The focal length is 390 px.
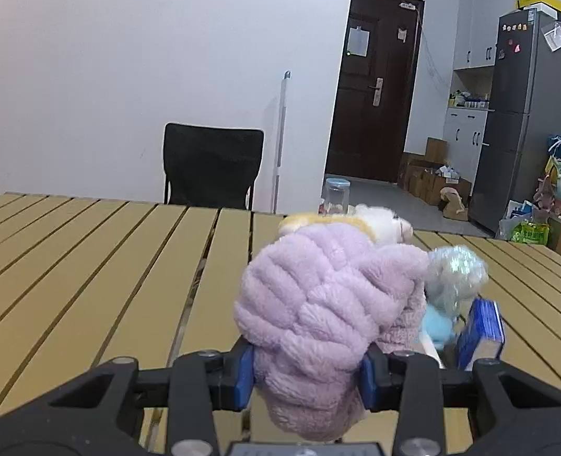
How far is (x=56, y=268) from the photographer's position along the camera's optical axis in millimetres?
405

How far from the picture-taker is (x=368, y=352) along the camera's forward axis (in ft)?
0.386

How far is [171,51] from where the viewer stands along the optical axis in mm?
1669

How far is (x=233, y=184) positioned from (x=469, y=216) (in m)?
2.434

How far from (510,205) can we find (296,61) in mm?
1803

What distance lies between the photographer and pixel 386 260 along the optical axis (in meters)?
0.138

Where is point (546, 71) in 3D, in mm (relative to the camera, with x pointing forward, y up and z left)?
(2180, 1165, -1890)

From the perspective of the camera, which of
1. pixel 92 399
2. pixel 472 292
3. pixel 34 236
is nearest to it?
pixel 92 399

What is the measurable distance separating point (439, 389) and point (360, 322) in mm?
46

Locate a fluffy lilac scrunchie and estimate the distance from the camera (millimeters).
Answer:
(309,326), 121 millimeters

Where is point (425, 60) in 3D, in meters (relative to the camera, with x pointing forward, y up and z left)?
(3.819, 1.870, -1.571)

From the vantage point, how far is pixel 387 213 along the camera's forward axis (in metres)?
0.385

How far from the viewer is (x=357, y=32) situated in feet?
12.267

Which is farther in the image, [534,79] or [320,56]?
[534,79]

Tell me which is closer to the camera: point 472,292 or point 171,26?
point 472,292

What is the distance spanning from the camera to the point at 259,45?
1683 mm

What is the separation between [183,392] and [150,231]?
50.9 centimetres

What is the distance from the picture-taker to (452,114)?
3.860 metres
